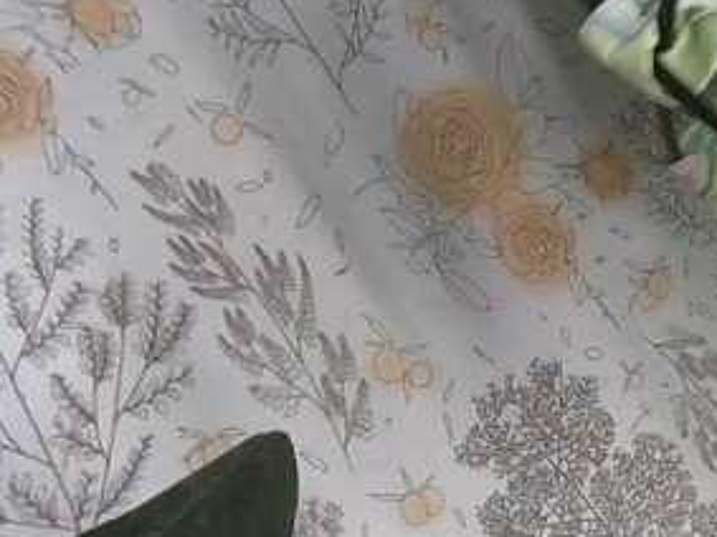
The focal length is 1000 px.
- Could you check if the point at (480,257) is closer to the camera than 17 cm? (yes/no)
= No
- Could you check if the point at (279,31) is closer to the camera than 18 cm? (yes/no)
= No
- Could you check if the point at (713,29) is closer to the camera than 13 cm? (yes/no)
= No
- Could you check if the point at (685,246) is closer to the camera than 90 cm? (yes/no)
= Yes
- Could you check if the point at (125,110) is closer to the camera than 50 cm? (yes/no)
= Yes
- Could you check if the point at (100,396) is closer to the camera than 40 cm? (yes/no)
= Yes
